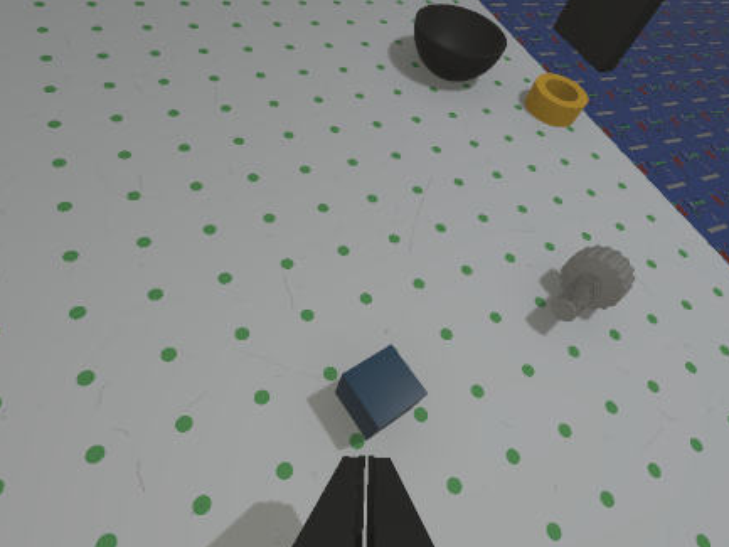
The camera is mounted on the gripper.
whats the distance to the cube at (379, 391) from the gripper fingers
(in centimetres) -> Around 4.6cm.
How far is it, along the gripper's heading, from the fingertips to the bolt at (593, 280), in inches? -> Around 4.6in.
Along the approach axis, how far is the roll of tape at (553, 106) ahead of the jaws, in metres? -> Around 0.256m.
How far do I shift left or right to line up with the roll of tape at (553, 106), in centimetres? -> Right by 16.0cm.
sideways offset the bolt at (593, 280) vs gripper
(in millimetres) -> Right by 135mm.
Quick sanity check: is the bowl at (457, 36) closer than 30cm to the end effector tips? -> No.
